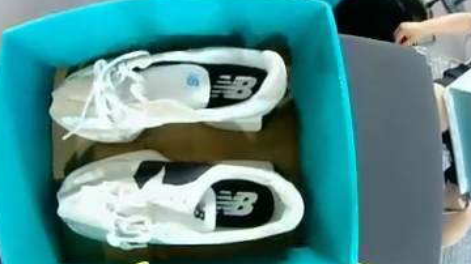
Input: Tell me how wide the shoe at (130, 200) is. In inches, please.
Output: Around 3.3in across.
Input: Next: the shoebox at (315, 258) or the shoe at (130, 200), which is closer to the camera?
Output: The nearer one is the shoe.
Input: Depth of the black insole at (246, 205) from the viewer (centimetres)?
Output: Around 32.2cm.
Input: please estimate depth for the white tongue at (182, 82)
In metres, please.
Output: The camera is 0.280m from the white tongue at (182, 82).
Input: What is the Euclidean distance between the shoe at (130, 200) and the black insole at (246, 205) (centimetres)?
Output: Close to 13.4cm.
